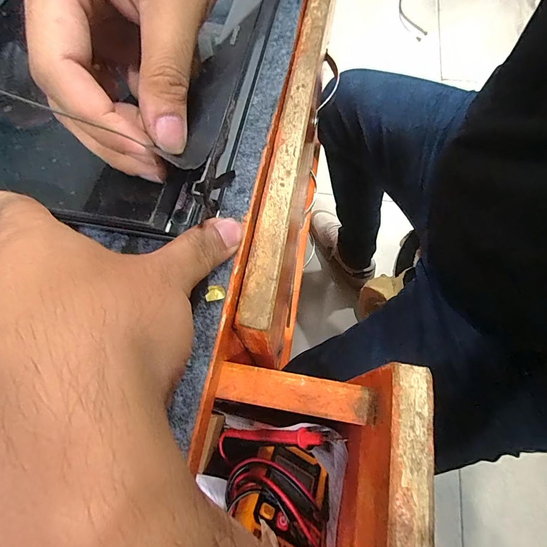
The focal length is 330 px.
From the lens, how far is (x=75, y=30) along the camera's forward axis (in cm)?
12.4

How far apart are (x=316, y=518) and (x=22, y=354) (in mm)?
240

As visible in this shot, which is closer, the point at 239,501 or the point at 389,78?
the point at 239,501

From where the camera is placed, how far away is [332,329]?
91.4 centimetres

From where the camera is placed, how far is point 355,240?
790 millimetres

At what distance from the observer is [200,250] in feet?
0.469

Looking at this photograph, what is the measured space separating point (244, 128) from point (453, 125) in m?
0.396

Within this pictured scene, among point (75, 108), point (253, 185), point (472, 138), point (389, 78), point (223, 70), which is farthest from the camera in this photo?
point (389, 78)

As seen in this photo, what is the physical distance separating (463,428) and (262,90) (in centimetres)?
35.5

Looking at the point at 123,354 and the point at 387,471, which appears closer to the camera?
the point at 123,354

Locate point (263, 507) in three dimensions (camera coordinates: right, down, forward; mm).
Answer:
(-7, 161, 224)

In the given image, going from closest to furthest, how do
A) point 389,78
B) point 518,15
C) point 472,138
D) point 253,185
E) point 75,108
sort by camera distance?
point 75,108 → point 253,185 → point 472,138 → point 389,78 → point 518,15

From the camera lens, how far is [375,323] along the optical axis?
1.343 feet

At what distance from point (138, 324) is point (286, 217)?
117mm

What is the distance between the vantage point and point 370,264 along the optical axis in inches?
35.14

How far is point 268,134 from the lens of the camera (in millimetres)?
199

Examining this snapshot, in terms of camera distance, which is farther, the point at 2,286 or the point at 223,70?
the point at 223,70

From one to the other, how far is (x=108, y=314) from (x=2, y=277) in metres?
0.035

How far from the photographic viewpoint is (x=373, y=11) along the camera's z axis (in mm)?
1672

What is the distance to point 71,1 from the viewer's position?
0.398 ft

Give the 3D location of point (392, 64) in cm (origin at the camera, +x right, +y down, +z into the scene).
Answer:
(64.1, -112.9, 175.6)

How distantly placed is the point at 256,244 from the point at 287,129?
83 mm

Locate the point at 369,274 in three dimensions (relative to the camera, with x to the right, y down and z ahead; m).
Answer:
(0.262, 0.003, 0.886)
